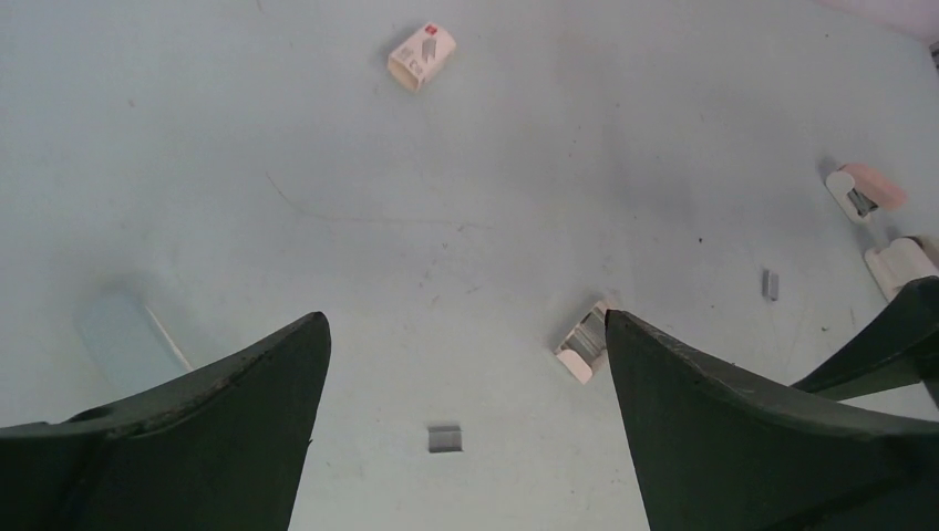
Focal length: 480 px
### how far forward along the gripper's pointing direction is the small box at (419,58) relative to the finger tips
27.7 cm.

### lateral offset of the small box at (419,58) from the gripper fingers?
3.8 cm left.

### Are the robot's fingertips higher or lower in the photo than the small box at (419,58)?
Lower.

